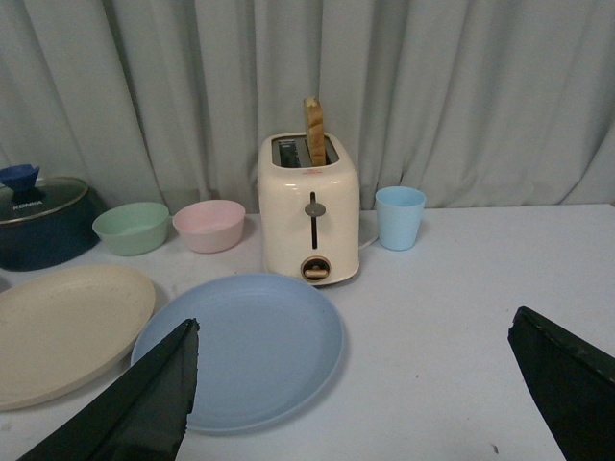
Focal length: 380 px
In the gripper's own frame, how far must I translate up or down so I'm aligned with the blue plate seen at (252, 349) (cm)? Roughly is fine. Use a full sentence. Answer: The gripper's vertical error to the blue plate seen at (252, 349), expressed in its own frame, is 26 cm down.
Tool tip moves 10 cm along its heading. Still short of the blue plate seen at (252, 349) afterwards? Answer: yep
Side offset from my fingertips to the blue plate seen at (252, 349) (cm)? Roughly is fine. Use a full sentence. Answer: Measured left/right from the fingertips, the blue plate seen at (252, 349) sits 7 cm left.
